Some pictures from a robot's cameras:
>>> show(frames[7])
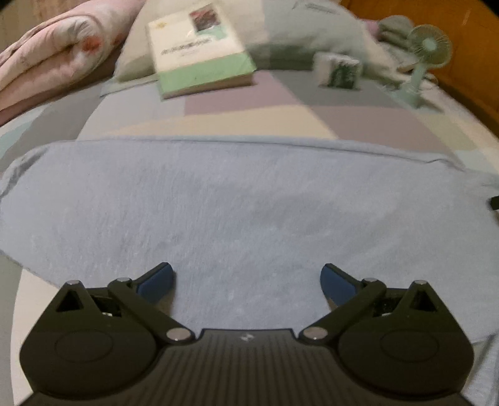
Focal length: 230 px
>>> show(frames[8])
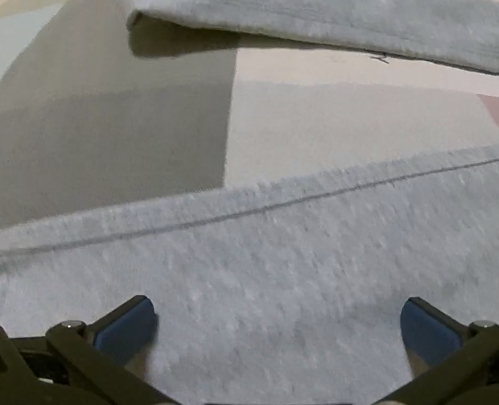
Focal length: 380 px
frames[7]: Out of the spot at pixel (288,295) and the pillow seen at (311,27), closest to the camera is the spot at pixel (288,295).
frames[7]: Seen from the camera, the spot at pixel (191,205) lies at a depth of 18.2 centimeters.
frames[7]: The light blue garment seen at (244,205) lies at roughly 18.2 centimeters from the camera.
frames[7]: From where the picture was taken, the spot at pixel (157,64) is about 33.3 centimeters away.
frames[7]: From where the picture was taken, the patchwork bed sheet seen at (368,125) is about 28.0 centimeters away.
